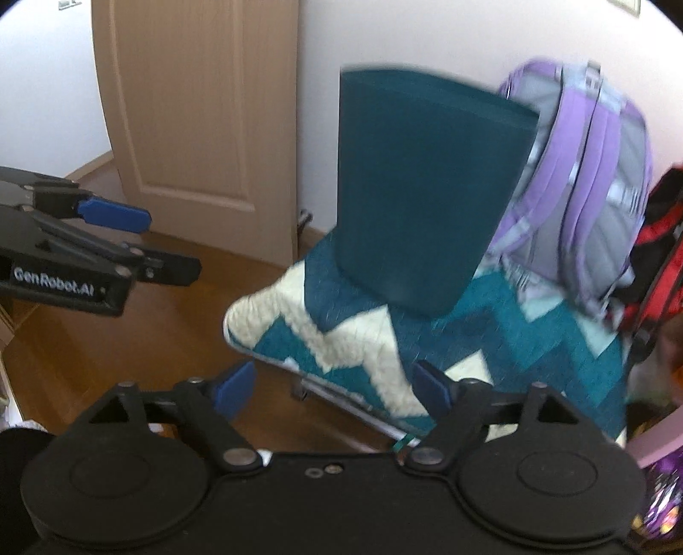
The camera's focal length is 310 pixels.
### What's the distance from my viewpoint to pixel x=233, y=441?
0.062 meters.

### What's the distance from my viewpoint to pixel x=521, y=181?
0.456 meters.

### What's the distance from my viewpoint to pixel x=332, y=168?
0.882 meters.

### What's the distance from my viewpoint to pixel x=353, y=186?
0.353 meters.

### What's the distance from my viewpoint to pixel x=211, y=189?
0.911 meters.

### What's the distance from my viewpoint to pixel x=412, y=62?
0.570 meters.

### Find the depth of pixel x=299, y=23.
0.603 meters.

